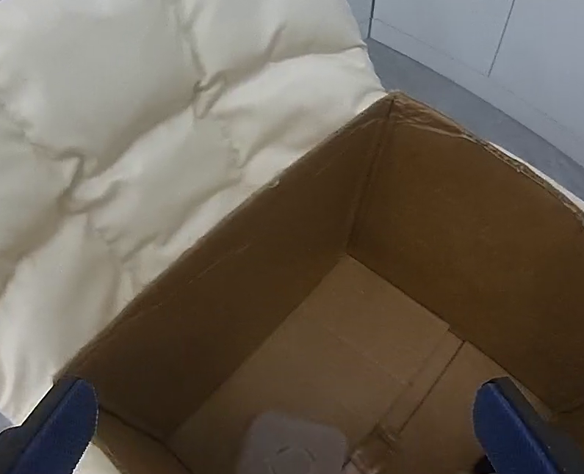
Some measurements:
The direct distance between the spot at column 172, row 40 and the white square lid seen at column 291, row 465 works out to 0.373 meters.
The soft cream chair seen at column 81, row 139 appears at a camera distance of 0.326 meters.
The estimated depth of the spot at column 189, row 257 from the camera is 0.216 meters.
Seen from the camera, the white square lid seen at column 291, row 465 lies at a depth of 0.338 meters.
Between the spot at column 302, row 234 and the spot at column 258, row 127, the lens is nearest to the spot at column 302, row 234.
